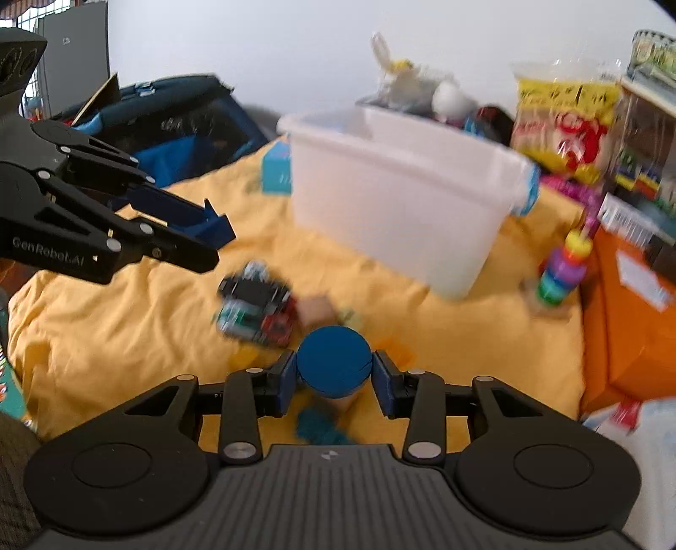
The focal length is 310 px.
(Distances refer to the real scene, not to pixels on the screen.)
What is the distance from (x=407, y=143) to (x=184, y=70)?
1288 mm

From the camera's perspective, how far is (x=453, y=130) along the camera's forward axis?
0.351m

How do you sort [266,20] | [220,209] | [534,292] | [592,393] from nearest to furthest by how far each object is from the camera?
[592,393] → [534,292] → [220,209] → [266,20]

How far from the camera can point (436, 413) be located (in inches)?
2.91

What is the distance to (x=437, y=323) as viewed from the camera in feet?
0.956

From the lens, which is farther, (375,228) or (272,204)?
(272,204)

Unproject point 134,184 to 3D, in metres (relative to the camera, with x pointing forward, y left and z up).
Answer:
(0.155, 0.120, 0.060)

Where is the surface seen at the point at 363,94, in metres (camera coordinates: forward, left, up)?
(0.778, -0.081, 0.540)

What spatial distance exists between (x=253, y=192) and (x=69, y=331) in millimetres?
322

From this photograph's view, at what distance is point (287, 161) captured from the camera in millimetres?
432

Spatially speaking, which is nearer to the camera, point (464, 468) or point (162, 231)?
point (464, 468)

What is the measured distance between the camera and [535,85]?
0.473 m

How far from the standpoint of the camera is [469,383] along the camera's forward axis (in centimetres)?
23.9

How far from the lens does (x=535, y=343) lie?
0.273 m

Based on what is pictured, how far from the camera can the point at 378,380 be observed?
122 mm

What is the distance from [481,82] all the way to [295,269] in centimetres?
64.9

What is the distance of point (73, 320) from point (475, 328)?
1.357 ft

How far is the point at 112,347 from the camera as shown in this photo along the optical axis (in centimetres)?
23.4

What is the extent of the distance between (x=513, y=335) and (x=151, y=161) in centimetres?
79.8

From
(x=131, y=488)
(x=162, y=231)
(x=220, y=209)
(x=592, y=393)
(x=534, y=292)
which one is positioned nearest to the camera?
(x=131, y=488)

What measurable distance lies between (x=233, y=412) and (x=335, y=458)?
0.032 metres

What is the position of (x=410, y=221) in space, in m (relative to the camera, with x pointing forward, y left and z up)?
(0.291, -0.072, 0.061)

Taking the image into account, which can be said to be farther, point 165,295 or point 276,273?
point 276,273
